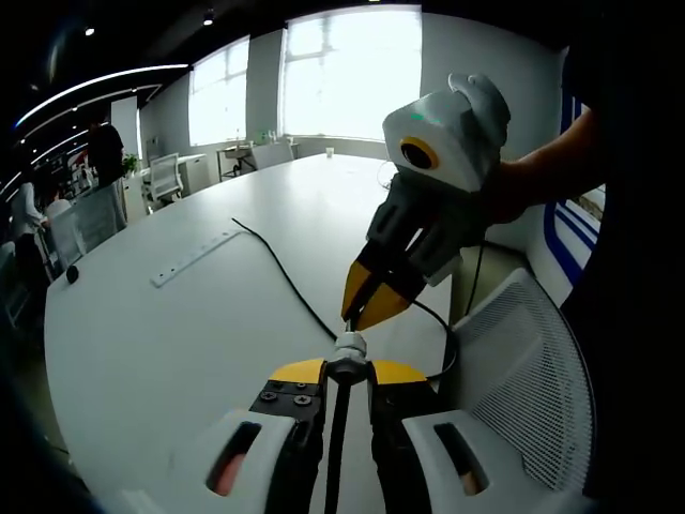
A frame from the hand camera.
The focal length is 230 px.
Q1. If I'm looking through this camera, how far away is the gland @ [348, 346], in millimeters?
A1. 124 millimeters.

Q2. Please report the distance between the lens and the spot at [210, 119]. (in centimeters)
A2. 309.8 centimeters.

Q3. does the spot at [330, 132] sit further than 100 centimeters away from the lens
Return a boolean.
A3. True

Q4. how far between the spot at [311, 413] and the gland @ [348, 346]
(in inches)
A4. 2.5 inches.

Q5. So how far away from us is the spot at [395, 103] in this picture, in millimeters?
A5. 1984 millimeters.

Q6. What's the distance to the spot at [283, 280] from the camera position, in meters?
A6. 0.441 meters.

